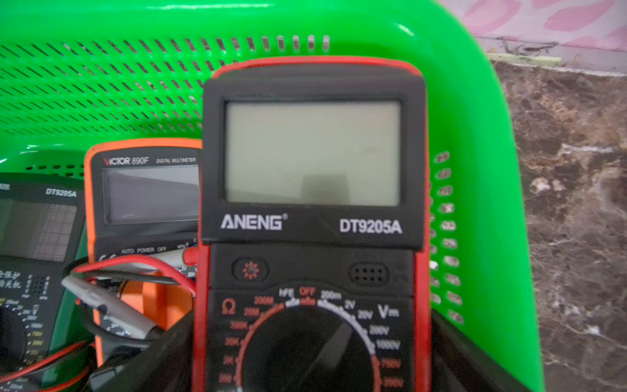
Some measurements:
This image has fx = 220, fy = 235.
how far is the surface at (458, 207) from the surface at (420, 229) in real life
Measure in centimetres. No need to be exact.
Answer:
4
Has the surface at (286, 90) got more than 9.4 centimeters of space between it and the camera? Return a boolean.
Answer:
False
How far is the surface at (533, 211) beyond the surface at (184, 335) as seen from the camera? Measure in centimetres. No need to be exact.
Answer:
11
